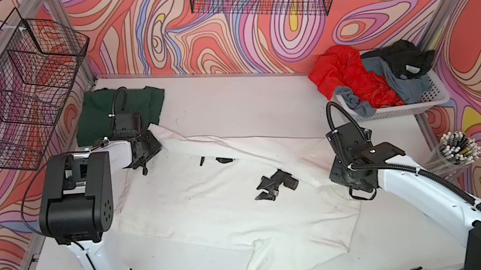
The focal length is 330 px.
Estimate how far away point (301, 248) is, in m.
0.837
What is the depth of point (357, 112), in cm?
100.2
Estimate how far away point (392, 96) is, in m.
1.090
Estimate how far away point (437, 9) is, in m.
1.075
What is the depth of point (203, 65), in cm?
126.4
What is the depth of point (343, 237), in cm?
85.6
